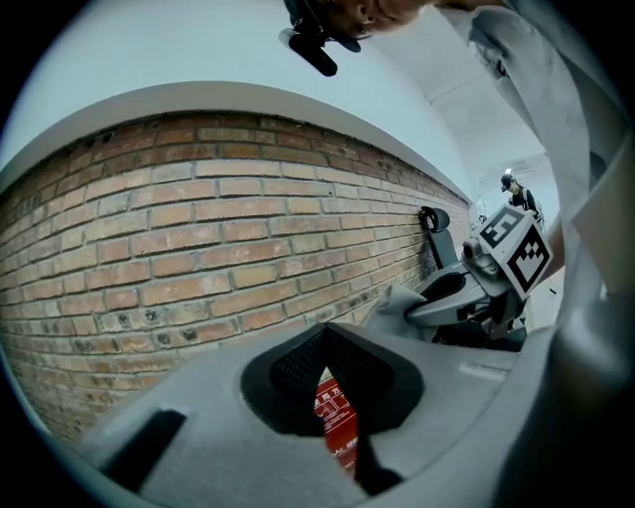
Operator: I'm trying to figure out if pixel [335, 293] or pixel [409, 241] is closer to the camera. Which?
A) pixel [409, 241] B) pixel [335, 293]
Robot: B)
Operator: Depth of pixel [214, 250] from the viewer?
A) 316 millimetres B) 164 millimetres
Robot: A)
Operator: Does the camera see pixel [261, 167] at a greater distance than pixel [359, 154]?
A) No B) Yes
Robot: A)
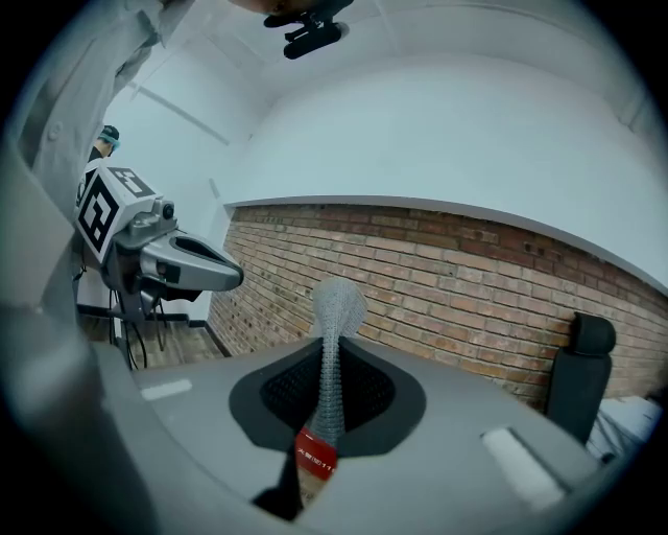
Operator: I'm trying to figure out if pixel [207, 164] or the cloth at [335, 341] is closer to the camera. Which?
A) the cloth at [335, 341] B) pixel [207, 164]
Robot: A)
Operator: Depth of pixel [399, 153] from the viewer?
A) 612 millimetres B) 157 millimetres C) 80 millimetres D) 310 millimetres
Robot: A)
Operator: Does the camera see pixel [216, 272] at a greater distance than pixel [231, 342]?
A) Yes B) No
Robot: B)
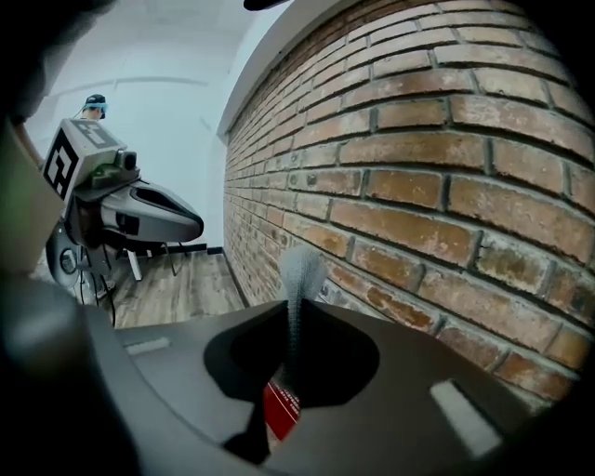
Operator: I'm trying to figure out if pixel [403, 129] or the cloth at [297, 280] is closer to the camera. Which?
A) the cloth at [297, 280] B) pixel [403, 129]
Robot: A)
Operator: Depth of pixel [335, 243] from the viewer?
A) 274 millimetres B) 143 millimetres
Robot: A)
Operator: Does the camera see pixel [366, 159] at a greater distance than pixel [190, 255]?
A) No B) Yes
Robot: A)
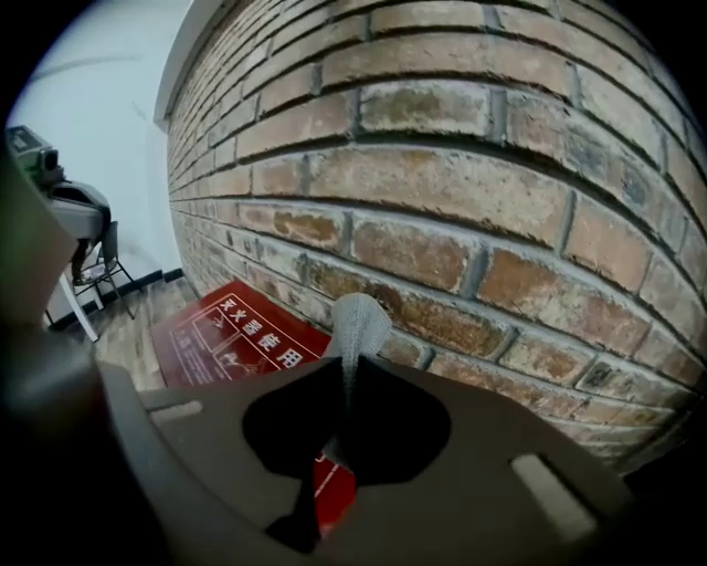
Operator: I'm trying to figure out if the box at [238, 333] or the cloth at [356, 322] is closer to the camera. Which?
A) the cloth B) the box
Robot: A)
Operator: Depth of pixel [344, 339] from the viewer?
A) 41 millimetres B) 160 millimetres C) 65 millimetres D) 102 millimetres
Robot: D)
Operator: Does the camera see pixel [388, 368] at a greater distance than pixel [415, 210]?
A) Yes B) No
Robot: B)
